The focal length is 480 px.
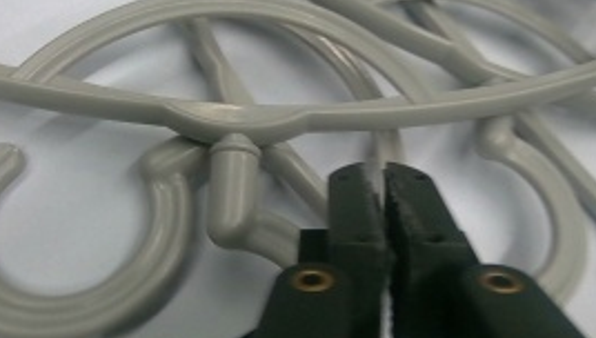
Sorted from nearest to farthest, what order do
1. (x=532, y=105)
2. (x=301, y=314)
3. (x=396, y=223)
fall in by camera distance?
(x=301, y=314) → (x=396, y=223) → (x=532, y=105)

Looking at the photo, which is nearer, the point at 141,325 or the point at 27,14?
the point at 141,325

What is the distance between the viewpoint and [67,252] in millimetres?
141

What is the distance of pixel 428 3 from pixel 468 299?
0.164 m

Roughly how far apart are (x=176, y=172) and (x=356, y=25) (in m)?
0.082

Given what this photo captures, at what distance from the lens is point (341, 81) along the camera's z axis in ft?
0.609

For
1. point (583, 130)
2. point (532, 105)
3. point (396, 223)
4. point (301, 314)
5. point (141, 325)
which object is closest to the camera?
point (301, 314)

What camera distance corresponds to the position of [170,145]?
0.152m

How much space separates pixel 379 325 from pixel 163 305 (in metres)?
0.080

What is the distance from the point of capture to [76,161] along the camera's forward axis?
154mm

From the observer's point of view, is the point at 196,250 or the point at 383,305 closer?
the point at 383,305

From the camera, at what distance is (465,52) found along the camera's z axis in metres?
0.185

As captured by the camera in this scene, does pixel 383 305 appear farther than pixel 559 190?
No

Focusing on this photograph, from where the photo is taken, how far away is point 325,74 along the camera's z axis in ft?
0.611

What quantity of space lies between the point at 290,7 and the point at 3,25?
99mm

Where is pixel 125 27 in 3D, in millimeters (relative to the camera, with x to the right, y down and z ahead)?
(-57, -47, 165)

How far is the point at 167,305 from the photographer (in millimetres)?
138

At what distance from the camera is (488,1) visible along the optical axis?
0.210m

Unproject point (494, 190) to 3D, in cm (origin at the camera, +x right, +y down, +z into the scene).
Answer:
(7.4, 0.8, 17.6)

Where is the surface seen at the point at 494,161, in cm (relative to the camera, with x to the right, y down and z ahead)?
(7.1, -0.3, 16.9)

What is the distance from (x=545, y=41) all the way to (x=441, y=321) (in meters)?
0.189

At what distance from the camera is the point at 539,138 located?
0.179m

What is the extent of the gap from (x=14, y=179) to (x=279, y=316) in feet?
0.385
